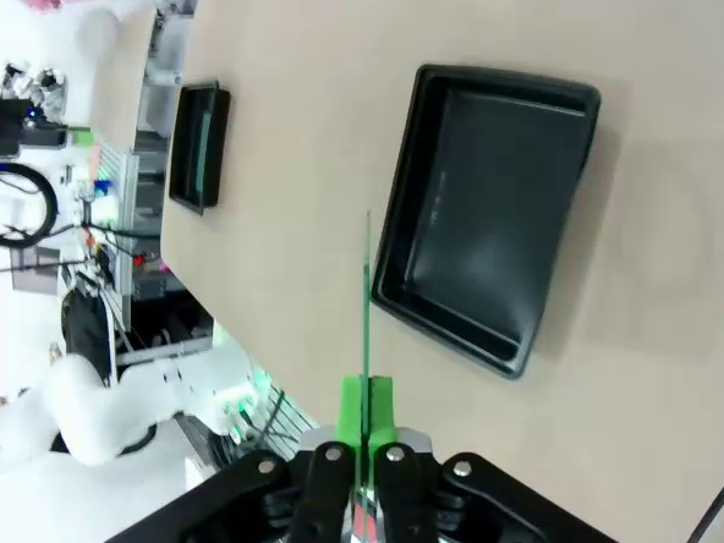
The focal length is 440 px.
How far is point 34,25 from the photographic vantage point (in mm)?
1904

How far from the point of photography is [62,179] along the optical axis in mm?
2039

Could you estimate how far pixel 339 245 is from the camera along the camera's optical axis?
0.421m

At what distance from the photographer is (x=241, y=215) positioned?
55.5cm

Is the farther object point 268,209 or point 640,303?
point 268,209

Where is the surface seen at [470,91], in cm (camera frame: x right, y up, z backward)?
(8.0, 13.4, -29.9)

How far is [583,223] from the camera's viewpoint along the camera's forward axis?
0.833 feet

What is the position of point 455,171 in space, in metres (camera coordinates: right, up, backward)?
(0.071, 0.076, -0.322)

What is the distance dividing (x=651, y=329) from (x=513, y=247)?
0.363ft

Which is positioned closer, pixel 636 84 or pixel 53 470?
pixel 636 84

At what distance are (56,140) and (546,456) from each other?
674mm

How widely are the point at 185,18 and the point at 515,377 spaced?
2.010 metres

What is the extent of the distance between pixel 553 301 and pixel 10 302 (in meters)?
3.161

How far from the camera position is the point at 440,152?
0.328 meters

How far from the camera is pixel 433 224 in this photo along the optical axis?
34.0cm

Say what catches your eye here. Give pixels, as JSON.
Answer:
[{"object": "board", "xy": [367, 299]}]

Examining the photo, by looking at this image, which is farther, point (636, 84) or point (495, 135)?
point (495, 135)

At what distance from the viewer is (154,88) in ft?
5.548
